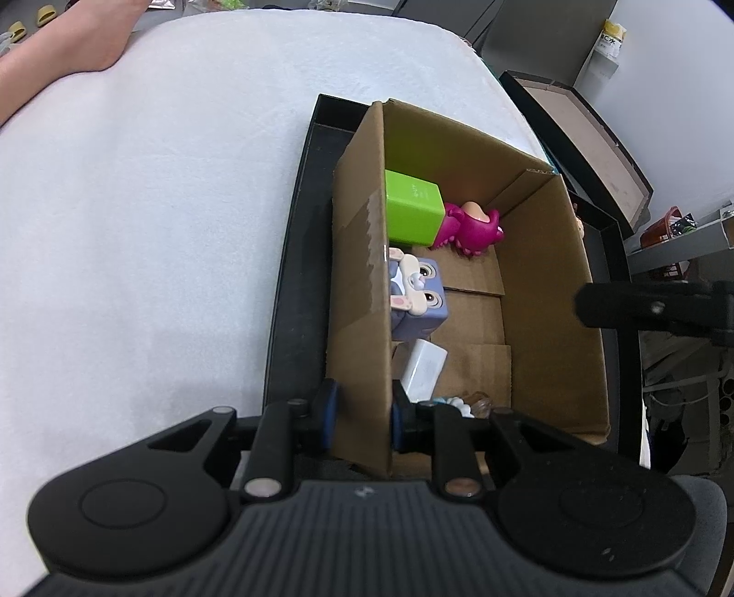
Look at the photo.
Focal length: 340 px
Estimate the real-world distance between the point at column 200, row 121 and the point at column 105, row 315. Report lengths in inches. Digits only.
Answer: 7.2
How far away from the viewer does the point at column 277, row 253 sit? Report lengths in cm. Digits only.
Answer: 23.9
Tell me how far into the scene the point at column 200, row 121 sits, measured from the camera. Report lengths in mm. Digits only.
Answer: 246
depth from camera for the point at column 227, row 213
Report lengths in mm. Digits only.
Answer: 234
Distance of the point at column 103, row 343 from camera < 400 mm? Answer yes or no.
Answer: yes
